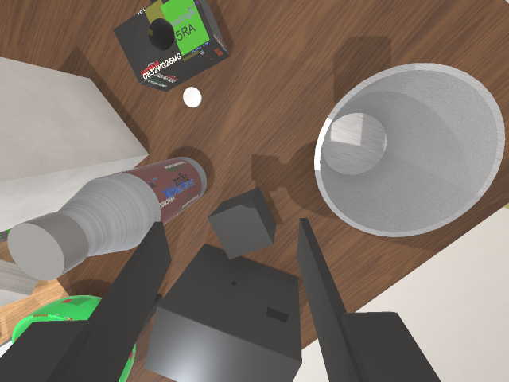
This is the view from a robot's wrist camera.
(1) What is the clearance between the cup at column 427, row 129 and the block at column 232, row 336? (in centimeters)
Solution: 11.2
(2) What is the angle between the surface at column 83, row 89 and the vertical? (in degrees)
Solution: 0
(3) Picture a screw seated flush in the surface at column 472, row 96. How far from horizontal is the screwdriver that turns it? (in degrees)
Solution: 8
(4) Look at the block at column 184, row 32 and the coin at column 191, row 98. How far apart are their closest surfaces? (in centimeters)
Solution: 0.7
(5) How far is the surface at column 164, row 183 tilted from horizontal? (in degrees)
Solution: 90
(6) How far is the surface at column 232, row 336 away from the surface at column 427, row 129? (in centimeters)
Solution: 20.1
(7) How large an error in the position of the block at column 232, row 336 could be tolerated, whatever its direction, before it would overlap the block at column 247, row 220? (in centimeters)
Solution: 2.3
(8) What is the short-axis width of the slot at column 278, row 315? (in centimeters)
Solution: 1.0
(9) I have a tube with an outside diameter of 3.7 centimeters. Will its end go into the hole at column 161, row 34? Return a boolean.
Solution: false
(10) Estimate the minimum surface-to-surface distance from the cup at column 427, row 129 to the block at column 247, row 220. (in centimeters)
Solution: 6.2
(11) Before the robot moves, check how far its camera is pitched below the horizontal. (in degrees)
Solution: 72
